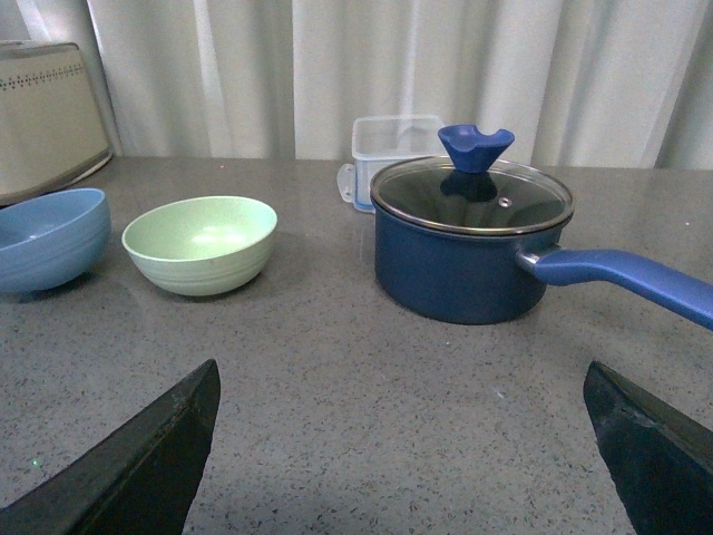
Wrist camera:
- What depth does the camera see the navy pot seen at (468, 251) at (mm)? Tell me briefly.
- Its depth is about 321 mm.
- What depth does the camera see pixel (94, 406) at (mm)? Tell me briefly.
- Its depth is about 292 mm.
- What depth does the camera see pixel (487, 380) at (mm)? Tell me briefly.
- Its depth is about 311 mm.
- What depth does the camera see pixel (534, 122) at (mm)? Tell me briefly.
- Its depth is about 692 mm.
